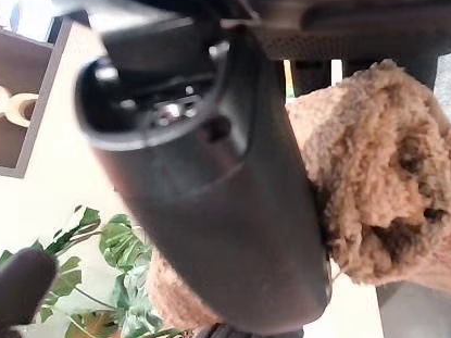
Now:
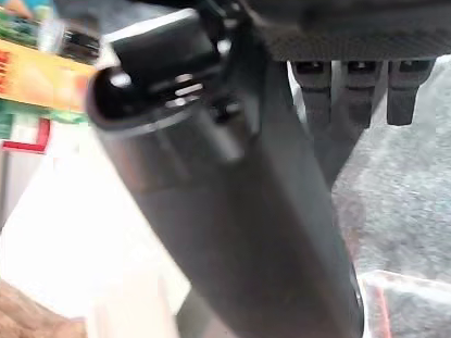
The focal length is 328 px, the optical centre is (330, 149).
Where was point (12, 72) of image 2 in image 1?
hidden
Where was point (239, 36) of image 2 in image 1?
on the gripper
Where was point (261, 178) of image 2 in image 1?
on the gripper
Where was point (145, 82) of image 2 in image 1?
on the gripper
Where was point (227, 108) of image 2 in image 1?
on the gripper
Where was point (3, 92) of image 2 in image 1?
hidden
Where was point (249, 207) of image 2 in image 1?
on the gripper
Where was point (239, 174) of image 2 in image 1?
on the gripper
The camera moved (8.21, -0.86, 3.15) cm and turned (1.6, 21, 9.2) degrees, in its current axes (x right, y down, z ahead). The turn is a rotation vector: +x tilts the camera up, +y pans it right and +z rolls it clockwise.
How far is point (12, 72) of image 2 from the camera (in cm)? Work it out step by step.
In image 1: hidden, so can't triangulate
Depth: about 38.5 cm
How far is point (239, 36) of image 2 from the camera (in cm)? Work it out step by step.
In image 1: it moves with the camera, so can't triangulate
Depth: about 6.5 cm
